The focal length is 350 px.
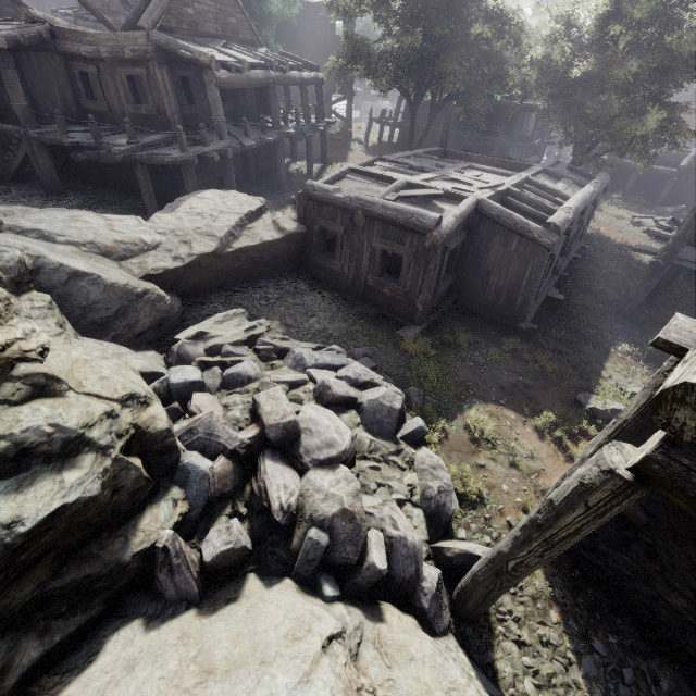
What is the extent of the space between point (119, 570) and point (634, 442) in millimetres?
6205

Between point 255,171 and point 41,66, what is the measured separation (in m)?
8.99

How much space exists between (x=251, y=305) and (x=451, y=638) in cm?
865

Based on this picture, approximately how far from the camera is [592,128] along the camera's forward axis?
15.7 m

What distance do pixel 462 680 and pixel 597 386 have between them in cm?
787

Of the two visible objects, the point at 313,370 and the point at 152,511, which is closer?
the point at 152,511

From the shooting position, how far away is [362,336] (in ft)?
31.8

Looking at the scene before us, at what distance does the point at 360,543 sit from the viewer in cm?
442

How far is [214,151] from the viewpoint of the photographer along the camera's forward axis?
1253 centimetres

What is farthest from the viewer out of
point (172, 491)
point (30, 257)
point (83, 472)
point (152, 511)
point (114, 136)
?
point (114, 136)

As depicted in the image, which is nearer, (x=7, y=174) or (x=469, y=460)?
(x=469, y=460)

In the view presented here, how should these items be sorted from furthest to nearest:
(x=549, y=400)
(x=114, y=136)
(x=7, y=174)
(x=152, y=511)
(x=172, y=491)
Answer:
(x=7, y=174) → (x=114, y=136) → (x=549, y=400) → (x=172, y=491) → (x=152, y=511)

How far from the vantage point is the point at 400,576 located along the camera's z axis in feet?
15.1

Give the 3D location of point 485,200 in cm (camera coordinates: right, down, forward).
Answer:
(388, -416, 982)

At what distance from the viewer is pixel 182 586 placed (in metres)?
4.00

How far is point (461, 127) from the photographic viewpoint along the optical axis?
27.5m

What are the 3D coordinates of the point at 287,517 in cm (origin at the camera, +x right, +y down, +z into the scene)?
(-79, 223, 458)

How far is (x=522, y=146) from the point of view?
25844 millimetres

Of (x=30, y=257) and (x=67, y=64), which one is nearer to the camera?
(x=30, y=257)

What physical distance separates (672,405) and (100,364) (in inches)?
222

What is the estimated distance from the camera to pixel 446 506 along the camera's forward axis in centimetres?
550

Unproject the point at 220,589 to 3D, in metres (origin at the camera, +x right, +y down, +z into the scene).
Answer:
(-1.55, 2.94, 4.23)

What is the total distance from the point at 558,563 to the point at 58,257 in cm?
1025
